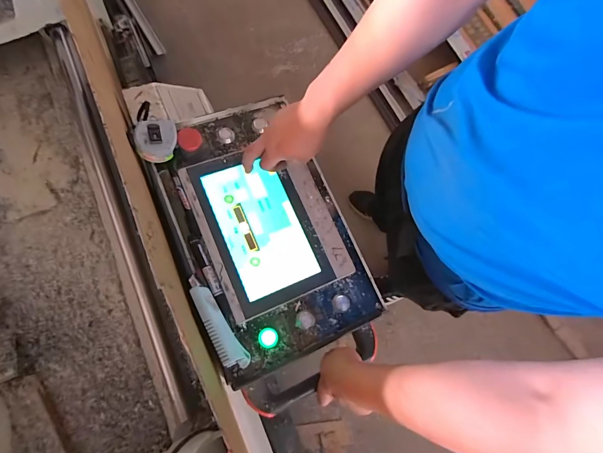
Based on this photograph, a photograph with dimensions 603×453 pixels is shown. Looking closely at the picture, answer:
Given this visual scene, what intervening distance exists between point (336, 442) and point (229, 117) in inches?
49.62

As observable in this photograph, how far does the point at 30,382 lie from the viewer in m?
0.921

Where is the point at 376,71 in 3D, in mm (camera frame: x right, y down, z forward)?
(95, -197, 428)

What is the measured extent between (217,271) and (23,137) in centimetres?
99.3

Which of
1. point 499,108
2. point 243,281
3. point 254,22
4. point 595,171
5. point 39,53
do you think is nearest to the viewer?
point 595,171

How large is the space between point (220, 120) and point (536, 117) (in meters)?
0.493

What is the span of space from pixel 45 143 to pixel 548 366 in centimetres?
132.9

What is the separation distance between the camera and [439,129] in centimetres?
36.4

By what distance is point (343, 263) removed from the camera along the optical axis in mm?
574

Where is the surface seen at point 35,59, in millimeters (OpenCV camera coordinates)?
(-851, -534, 1082)

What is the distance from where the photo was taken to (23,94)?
1094 mm

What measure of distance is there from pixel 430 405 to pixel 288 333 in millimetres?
248

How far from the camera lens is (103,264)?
0.981 meters

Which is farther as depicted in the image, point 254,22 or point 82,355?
point 254,22

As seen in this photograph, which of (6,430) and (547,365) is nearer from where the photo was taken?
(547,365)

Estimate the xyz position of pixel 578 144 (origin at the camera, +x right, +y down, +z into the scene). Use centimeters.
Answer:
(18.1, -5.4, 22.1)

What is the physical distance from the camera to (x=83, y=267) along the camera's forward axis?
98.6cm

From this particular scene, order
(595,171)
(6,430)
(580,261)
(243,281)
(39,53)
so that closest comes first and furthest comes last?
(595,171)
(580,261)
(243,281)
(6,430)
(39,53)

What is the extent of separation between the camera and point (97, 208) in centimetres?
101.5

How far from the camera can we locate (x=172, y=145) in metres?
0.545

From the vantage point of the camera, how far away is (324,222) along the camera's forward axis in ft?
1.931

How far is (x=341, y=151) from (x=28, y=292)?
116.9 cm

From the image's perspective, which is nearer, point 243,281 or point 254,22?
point 243,281
